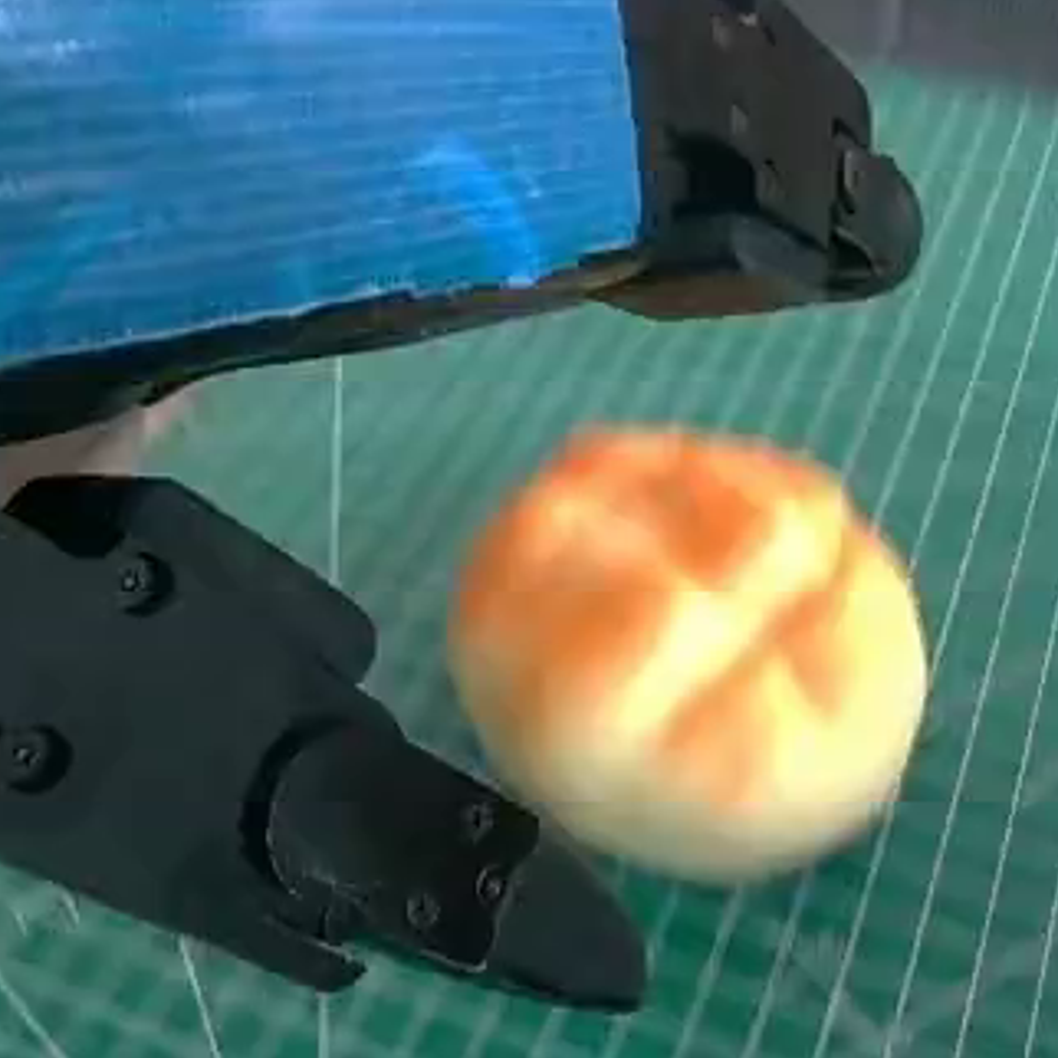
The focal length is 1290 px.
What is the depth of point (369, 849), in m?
0.094
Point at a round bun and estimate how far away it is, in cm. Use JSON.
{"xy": [691, 652], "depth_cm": 19.3}
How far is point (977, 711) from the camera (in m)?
0.234
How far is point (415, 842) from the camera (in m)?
0.097
